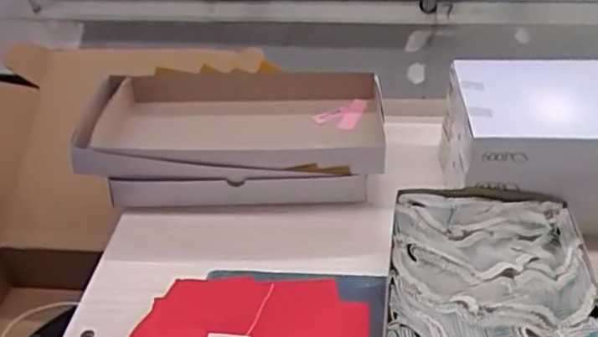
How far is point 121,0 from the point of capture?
109.7 cm

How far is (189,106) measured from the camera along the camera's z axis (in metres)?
0.756

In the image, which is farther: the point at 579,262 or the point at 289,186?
the point at 289,186

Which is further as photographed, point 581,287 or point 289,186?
point 289,186

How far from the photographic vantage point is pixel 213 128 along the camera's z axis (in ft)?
2.445

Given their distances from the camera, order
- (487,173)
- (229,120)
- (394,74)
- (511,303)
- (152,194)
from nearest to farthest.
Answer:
1. (511,303)
2. (487,173)
3. (152,194)
4. (229,120)
5. (394,74)

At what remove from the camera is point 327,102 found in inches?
29.60

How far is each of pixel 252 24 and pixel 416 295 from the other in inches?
30.36

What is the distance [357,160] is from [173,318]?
0.799 feet

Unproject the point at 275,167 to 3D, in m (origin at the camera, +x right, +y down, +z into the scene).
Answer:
(-0.025, -0.001, 0.633)

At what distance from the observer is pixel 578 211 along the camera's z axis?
0.600m

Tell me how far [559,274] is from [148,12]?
2.987ft

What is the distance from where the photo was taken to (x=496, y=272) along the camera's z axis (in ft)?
1.644

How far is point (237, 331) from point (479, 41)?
0.819 m

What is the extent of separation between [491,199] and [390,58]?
0.572 m

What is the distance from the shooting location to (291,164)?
632mm

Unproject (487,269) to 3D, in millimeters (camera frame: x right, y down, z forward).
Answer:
(158, 84, 505)

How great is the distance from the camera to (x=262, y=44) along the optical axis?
1.107 meters

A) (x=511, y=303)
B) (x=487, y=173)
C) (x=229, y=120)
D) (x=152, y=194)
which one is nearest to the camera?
(x=511, y=303)

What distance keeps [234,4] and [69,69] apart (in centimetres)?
35.7

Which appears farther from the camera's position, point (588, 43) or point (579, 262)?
point (588, 43)

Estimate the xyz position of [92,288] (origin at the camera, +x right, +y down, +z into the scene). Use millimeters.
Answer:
(-195, 113, 570)

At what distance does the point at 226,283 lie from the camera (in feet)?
1.828
